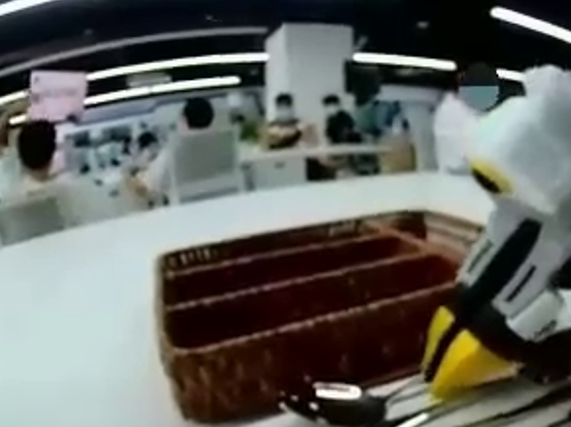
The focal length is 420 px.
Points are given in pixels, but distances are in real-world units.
Give an estimate of the distance between point 203,57 and point 93,20. Answer: The distance is about 4.7 ft.
distance point 108,85 and point 371,32 Answer: ~10.0 ft
What's the distance to point 203,57 from the camera position? Answer: That's 15.1 ft.
What is the distance between the camera and point 106,18? Answer: Around 13.2 ft.
What's the depth to point 548,147? Answer: It's roughly 0.6 ft from the lens.
what is distance of point 371,32 to the camera Answer: About 13.8 ft from the camera.
What's the camera depth reading for point 93,20? Answer: That's 13.0 ft.
What's the distance to point 108,85 from the camera position? Answer: 14.8 ft from the camera.
